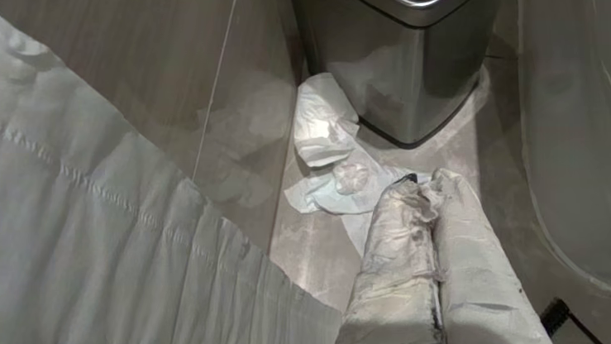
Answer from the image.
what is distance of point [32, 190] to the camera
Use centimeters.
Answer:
15 cm
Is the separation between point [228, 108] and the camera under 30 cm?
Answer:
no
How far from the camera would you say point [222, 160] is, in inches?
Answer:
21 in
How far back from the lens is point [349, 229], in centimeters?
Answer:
74 cm
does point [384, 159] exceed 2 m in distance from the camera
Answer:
no
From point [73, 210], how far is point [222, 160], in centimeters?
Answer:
37 cm
